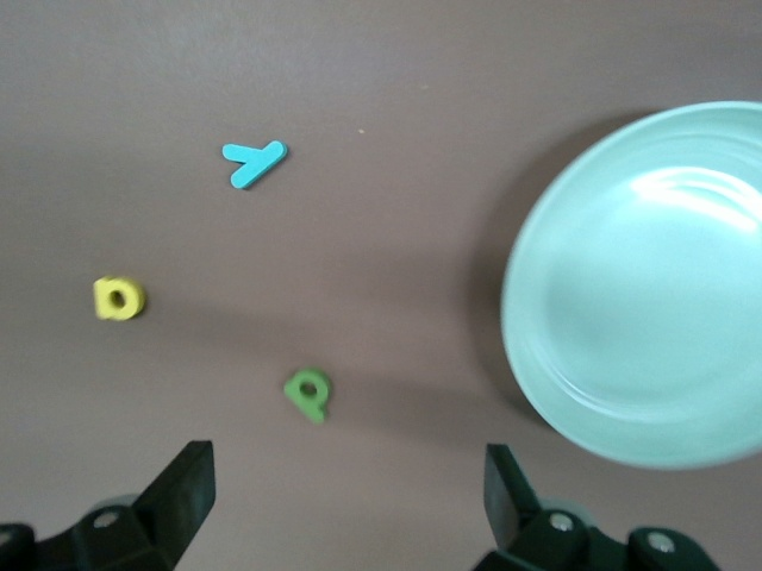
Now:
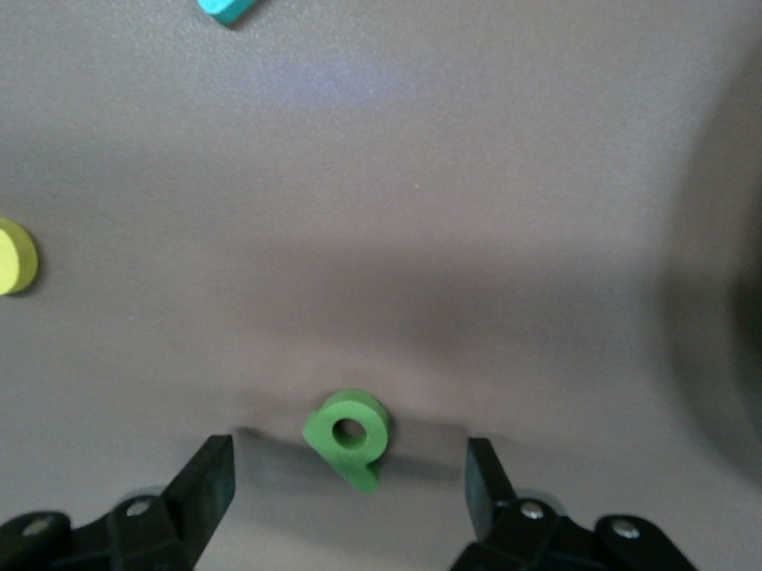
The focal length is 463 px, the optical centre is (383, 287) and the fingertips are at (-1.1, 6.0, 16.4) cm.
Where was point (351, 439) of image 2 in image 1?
[309, 393]
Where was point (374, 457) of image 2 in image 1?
[321, 403]
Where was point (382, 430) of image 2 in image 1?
[325, 388]
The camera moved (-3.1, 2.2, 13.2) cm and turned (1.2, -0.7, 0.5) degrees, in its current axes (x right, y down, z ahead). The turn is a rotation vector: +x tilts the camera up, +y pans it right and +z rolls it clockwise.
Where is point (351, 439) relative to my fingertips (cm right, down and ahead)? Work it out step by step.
Same point in image 1: (309, 393)
Lens distortion: small
Without the rotation = (309, 393) rotated by (-1.2, 0.7, -0.5) degrees = (315, 404)
Shift in x = 315 - 351 = -36 px
Pixels from centre = 315 - 383 = -68 px
Depth = (focal length · move right - pixels from centre · move ahead) / shift = (463 · (-3.1) - (-68) · 13.2) / (-36) = (-1435.3 - (-897.6)) / (-36) = -537.7 / (-36) = 14.9 cm
Right of the camera = (x - centre x) · depth / focal length = (351 - 383) · 14.9 / 463 = -1.0 cm
Down from the camera = (y - centre y) · depth / focal length = (439 - 287) · 14.9 / 463 = 4.9 cm
From the fingertips = (right, down, depth) - fingertips = (-1.0, 4.9, 14.9) - (-1.1, 6.0, 16.4) = (0.1, -1.1, -1.5) cm
Between the fingers? maybe
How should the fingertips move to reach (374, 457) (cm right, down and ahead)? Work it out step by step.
Same point in image 1: (321, 403)
Lens distortion: small
Without the rotation = (321, 403) rotated by (-1.2, 0.7, -0.5) degrees = (327, 414)
Shift in x = 327 - 374 = -47 px
Pixels from centre = 327 - 383 = -56 px
Depth = (focal length · move right - pixels from centre · move ahead) / shift = (463 · (-3.1) - (-56) · 13.2) / (-47) = (-1435.3 - (-739.2)) / (-47) = -696.1 / (-47) = 14.8 cm
Right of the camera = (x - centre x) · depth / focal length = (374 - 383) · 14.8 / 463 = -0.3 cm
Down from the camera = (y - centre y) · depth / focal length = (457 - 287) · 14.8 / 463 = 5.4 cm
From the fingertips = (right, down, depth) - fingertips = (-0.3, 5.4, 14.8) - (-1.1, 6.0, 16.4) = (0.8, -0.6, -1.6) cm
Between the fingers? yes
